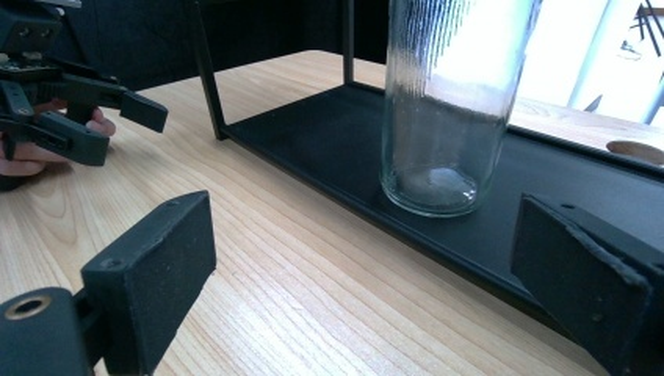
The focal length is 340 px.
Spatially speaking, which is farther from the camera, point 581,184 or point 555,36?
point 555,36

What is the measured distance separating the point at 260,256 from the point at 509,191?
0.19 metres

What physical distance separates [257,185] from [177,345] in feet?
0.47

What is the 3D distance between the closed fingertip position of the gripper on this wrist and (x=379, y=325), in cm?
9.4

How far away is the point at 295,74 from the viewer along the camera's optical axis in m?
0.55

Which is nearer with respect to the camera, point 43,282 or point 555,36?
point 43,282

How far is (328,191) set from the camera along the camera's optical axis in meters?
0.26

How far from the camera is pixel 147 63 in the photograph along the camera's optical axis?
112.3 centimetres

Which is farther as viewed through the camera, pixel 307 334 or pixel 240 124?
pixel 240 124

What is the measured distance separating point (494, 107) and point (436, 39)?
0.170ft

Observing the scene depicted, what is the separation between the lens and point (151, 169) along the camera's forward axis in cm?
31.2

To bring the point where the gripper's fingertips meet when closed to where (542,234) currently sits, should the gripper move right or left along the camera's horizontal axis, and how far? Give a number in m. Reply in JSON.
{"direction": "right", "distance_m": 0.043}

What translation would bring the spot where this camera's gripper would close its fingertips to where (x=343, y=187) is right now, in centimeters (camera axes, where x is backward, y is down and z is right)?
(-15.3, -0.7, 0.1)

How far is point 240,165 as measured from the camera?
31.8 cm

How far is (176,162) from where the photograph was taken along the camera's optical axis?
32.4 cm

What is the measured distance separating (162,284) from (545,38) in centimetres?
174.0

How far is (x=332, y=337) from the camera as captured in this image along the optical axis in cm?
17.3

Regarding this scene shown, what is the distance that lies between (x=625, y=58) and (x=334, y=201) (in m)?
3.31

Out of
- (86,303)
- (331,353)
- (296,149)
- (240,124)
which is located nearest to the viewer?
(86,303)

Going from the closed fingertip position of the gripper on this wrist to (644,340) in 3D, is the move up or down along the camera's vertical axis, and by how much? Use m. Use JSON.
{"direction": "down", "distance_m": 0.020}

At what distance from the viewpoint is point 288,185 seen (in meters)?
0.29

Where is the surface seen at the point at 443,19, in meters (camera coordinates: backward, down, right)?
(-0.169, -0.084, 0.056)

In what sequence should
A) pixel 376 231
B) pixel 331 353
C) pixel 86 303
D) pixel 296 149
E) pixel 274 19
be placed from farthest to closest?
pixel 274 19, pixel 296 149, pixel 376 231, pixel 331 353, pixel 86 303

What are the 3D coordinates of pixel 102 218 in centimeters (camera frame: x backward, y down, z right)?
(-25.4, 2.3, -17.2)

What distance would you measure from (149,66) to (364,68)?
89.0cm

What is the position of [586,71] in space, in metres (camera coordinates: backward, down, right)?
(-1.468, -0.506, 1.109)

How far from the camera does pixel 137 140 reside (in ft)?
1.19
